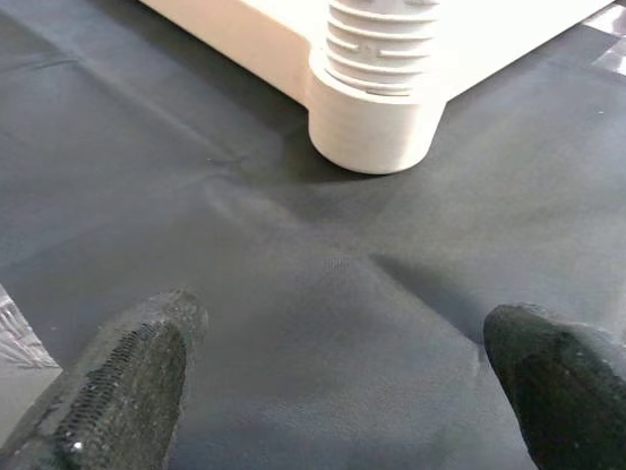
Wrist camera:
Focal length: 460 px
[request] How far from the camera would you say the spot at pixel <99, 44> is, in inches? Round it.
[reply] Roughly 11in from the viewpoint.
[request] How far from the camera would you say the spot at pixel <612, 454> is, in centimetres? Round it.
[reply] It's roughly 6cm from the lens.
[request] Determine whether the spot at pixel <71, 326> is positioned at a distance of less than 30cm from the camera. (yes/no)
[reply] yes
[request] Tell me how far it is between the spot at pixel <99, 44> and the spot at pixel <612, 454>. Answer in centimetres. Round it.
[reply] Looks like 30cm.
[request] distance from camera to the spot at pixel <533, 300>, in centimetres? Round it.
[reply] Close to 16cm.
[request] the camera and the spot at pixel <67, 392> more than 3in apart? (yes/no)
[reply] no
